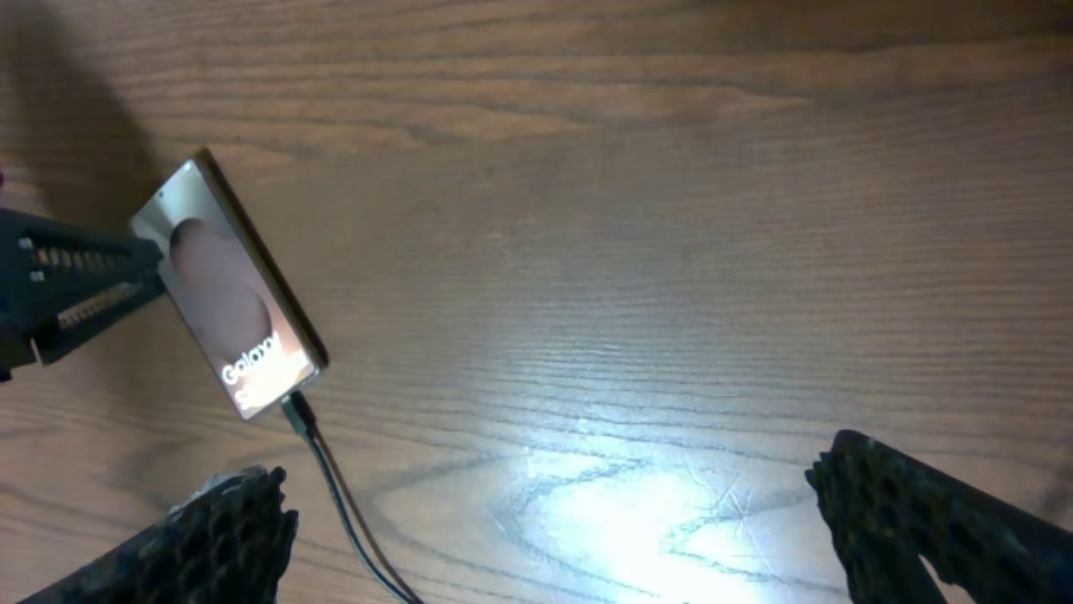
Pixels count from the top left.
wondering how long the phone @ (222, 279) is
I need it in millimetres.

It comes to about 160 mm.

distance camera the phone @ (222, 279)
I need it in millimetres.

The phone @ (222, 279) sits about 349 mm away.

